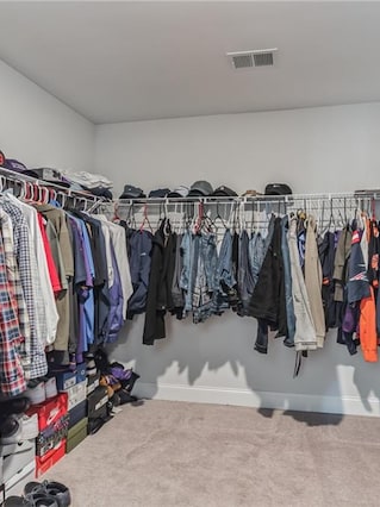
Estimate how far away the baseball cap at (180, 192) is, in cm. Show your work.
Opposite edges: (169, 191), (189, 191)
Actual span: about 16.9 cm
Span in pixels = 189 - 169 = 20 px
Focal length: about 330 px
Depth = focal length * actual span / span in pixels = 330 * 16.9 / 20 = 278.8 cm
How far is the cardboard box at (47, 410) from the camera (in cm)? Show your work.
Opposite edges: (26, 412), (68, 397)
Actual span: about 27.8 cm
Span in pixels = sqrt((68 - 26)^2 + (412 - 397)^2) = 45 px
Depth = focal length * actual span / span in pixels = 330 * 27.8 / 45 = 203.9 cm
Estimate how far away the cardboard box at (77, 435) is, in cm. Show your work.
Opposite edges: (86, 417), (67, 452)
Actual span: about 27.8 cm
Span in pixels = sqrt((86 - 67)^2 + (452 - 417)^2) = 40 px
Depth = focal length * actual span / span in pixels = 330 * 27.8 / 40 = 229.3 cm
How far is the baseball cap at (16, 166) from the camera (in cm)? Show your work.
Opposite edges: (5, 161), (27, 169)
Actual span: about 14.7 cm
Span in pixels = sqrt((27 - 5)^2 + (169 - 161)^2) = 23 px
Depth = focal length * actual span / span in pixels = 330 * 14.7 / 23 = 210.9 cm
